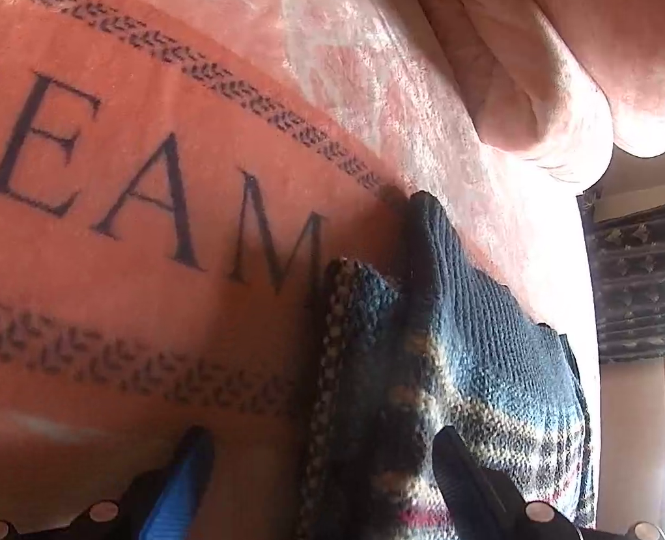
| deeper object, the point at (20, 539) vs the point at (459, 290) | the point at (459, 290) |
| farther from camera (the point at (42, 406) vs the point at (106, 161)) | the point at (106, 161) |
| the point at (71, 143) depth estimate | 9 centimetres |
